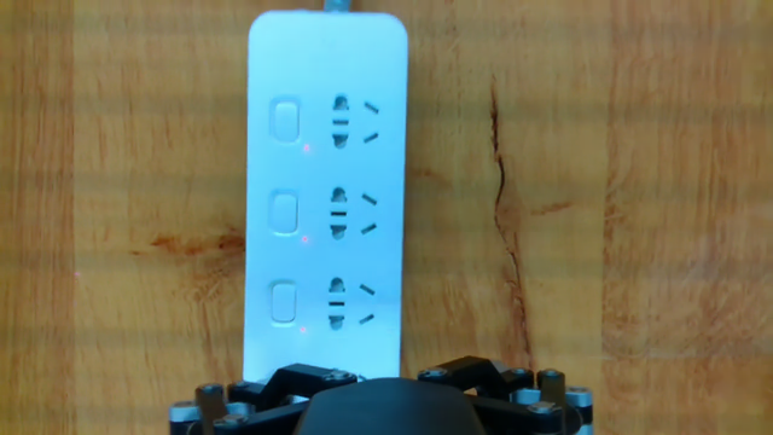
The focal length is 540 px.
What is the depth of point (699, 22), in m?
0.279
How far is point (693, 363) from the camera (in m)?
0.286
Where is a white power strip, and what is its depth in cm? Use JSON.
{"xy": [329, 56], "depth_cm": 25.1}
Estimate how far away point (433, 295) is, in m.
0.286
